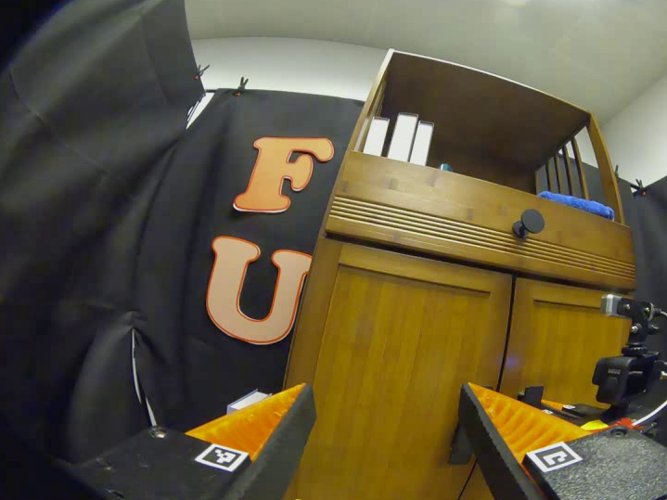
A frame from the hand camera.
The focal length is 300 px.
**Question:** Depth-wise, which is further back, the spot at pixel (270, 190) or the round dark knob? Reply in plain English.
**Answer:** It would be the spot at pixel (270, 190).

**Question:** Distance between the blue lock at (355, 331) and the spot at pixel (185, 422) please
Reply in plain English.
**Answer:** I don't see a blue lock.

